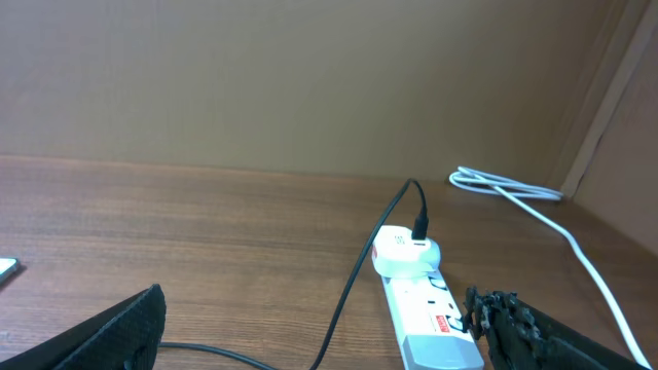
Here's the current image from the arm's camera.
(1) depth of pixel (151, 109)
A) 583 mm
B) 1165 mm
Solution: A
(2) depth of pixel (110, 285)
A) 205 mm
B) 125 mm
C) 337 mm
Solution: C
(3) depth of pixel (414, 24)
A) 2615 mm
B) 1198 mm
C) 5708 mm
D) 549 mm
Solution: D
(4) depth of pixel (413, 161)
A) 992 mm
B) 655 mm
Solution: B
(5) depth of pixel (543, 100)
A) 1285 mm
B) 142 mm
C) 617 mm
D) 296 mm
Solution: C
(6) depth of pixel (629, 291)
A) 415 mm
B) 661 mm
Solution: A
